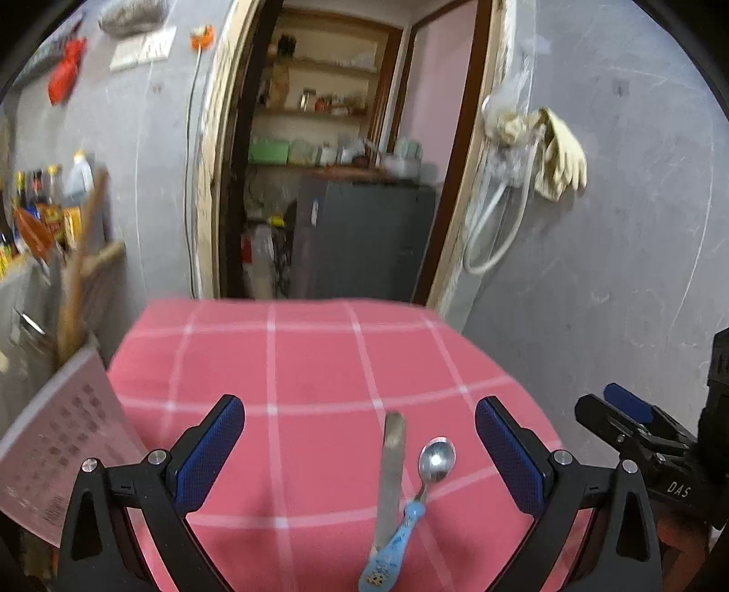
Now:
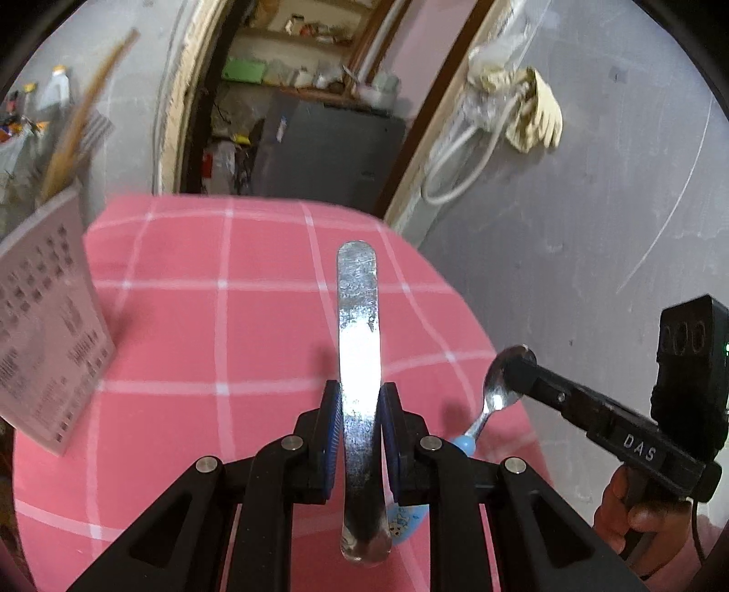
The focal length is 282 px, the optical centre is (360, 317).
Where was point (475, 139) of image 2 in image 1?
[506, 196]
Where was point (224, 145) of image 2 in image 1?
[260, 229]
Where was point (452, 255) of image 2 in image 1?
[501, 323]
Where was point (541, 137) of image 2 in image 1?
[569, 180]
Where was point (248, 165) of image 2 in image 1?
[287, 248]
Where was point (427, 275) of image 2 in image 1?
[484, 368]
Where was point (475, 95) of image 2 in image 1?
[497, 150]
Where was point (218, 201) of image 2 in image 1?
[259, 309]
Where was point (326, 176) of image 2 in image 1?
[366, 256]
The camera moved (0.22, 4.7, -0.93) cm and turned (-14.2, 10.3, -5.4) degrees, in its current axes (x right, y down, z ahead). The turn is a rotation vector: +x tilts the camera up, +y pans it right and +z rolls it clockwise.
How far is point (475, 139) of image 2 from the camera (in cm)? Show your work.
Same point in image 1: (506, 196)
Lens distortion: too large to triangulate
Estimated depth ≈ 63.6 cm
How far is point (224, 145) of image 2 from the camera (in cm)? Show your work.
Same point in image 1: (260, 229)
Lens distortion: too large to triangulate
Estimated depth ≈ 123.8 cm
